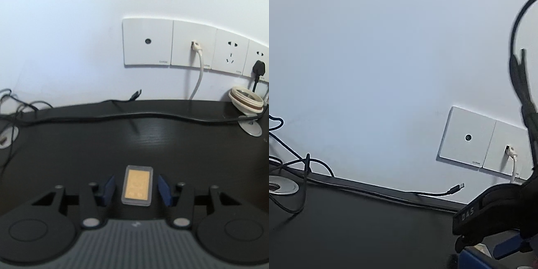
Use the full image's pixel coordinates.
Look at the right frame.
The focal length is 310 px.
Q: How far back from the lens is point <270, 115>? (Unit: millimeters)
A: Approximately 462 mm.
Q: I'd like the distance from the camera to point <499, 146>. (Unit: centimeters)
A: 54.0 cm.
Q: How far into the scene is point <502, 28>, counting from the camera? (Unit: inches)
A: 20.1 in from the camera.
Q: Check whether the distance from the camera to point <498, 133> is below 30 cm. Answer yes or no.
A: no
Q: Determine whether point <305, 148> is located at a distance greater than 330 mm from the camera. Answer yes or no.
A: yes
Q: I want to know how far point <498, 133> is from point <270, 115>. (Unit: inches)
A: Looks like 15.4 in.
